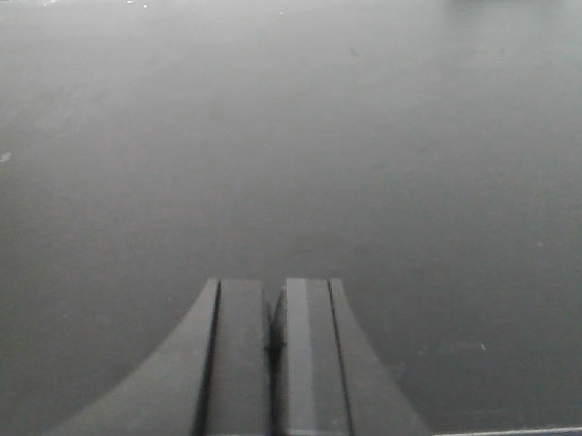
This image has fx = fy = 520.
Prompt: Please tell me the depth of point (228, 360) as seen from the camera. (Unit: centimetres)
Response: 9 centimetres

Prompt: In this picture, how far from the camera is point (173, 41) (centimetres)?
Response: 63 centimetres

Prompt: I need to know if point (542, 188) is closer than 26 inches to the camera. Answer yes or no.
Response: yes

